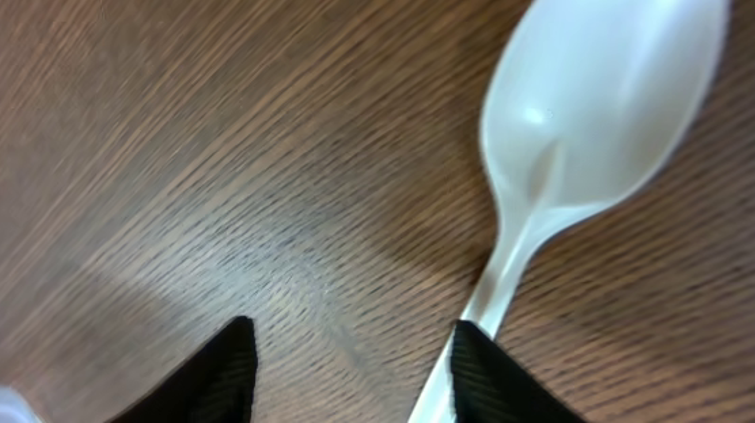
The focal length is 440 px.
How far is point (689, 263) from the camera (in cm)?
9.7
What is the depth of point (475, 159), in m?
0.110
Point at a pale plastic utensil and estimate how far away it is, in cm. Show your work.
Pixel: (606, 69)
Opposite edges: (495, 70), (657, 167)
Span in pixels = sqrt((657 - 495)**2 + (167 - 70)**2) = 189 px
True span ~ 4.1 cm
Distance from the camera = focal length * true span / span in pixels = 440 * 4.1 / 189 = 9.5 cm
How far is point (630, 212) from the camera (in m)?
0.100
